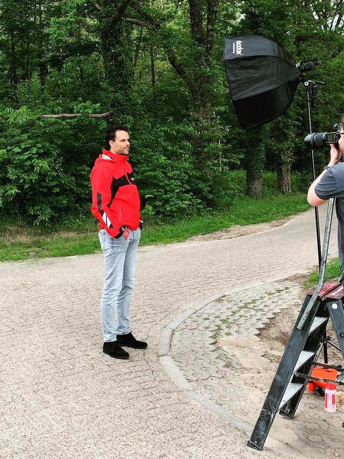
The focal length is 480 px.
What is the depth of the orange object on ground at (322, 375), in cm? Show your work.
Edge pixels: (306, 386), (336, 386)
True size: about 20.4 cm
Apparent size = 336 - 306 = 30 px
Distance = focal length * true size / apparent size = 480 * 20.4 / 30 = 326.4 cm
